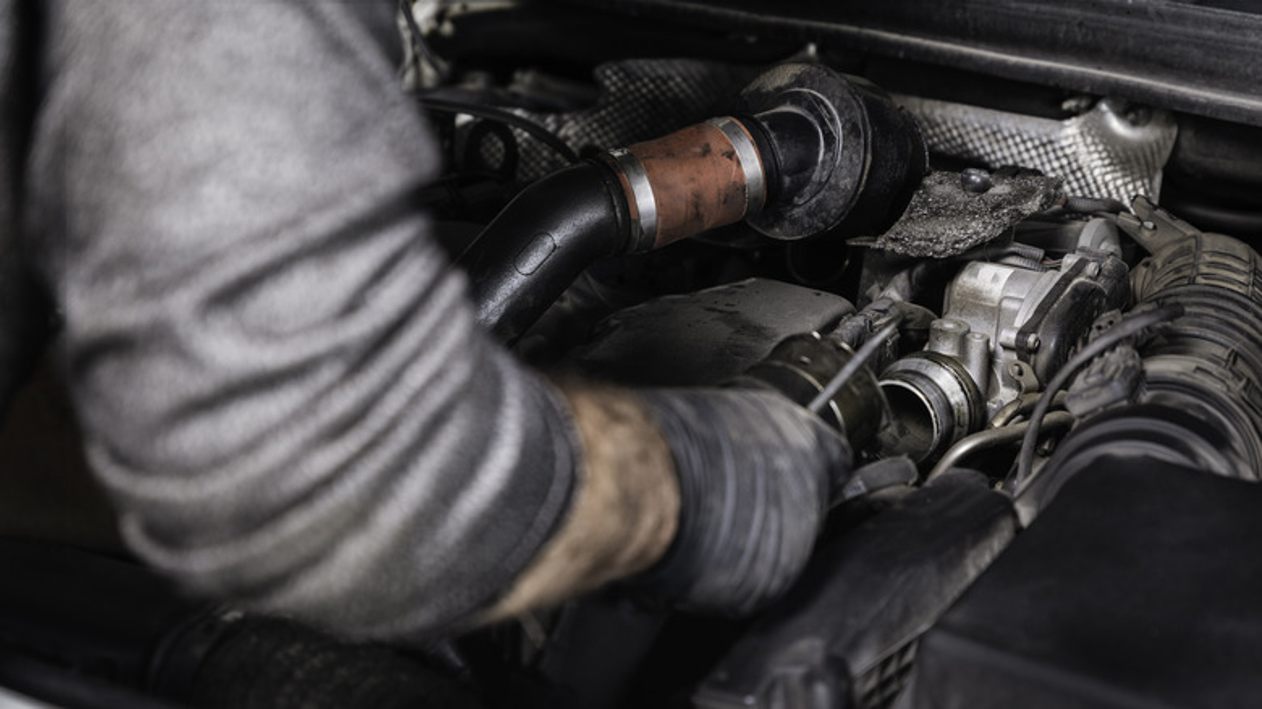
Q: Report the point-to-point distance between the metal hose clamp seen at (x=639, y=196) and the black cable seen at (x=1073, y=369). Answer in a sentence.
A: My estimate is 320 mm.
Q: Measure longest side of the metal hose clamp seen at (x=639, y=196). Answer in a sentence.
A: I'd guess 71 mm.
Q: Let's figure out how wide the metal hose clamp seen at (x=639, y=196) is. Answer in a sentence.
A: That'd be about 13 mm.
